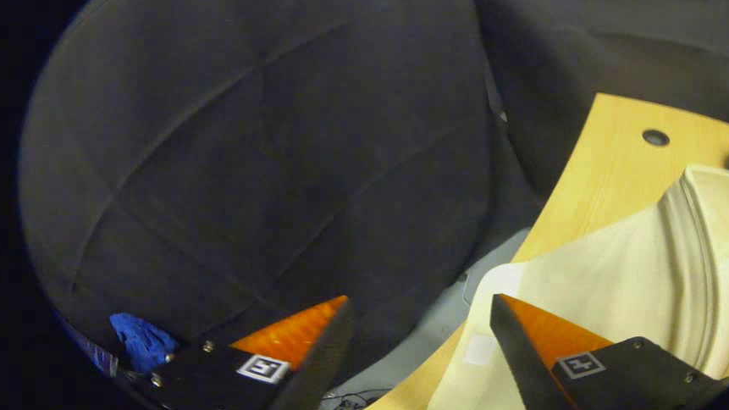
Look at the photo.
The extra depth of the surface at 313,184 over the pale wooden table located at 617,155 is 0.247 metres.
In the comparison between the surface at 622,204 and the surface at 610,174, the closer to the camera is the surface at 622,204.
The depth at the surface at 405,112 is 0.582 metres.
